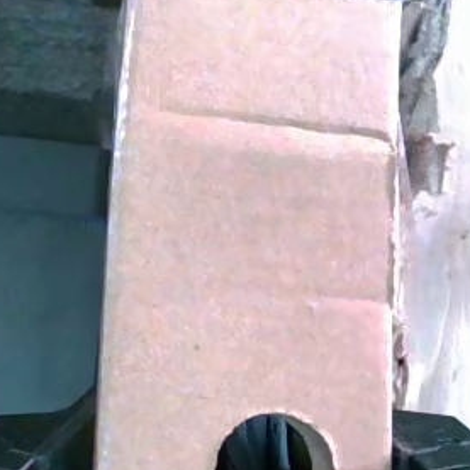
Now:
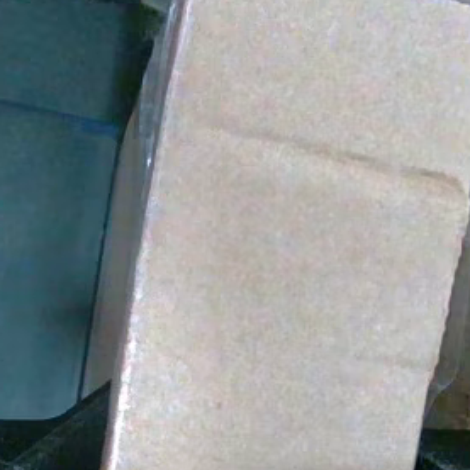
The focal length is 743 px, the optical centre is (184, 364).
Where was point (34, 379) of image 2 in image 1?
[62, 387]
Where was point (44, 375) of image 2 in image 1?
[69, 384]
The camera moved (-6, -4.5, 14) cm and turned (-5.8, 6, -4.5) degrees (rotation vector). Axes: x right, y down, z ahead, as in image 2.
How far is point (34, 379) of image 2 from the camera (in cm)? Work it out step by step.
Match in image 1: (62, 387)
Lens distortion: small
With the camera's turn undone = (62, 387) rotated by (5.8, -6, 4.5) degrees = (-19, 298)
Shift in y = 298 − 379 = -81 px
Pixels from centre = 298 − 364 = -66 px
Depth = (focal length × move down − pixels from centre × move ahead) / shift = (743 × (-4.5) − (-66) × 14) / (-81) = (-3343.5 − (-924)) / (-81) = -2419.5 / (-81) = 29.9 cm
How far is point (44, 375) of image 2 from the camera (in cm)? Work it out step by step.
Match in image 1: (69, 384)
Lens distortion: small
With the camera's turn undone = (69, 384) rotated by (5.8, -6, 4.5) degrees = (-11, 296)
Shift in y = 296 − 375 = -79 px
Pixels from centre = 296 − 364 = -68 px
Depth = (focal length × move down − pixels from centre × move ahead) / shift = (743 × (-4.5) − (-68) × 14) / (-79) = (-3343.5 − (-952)) / (-79) = -2391.5 / (-79) = 30.3 cm
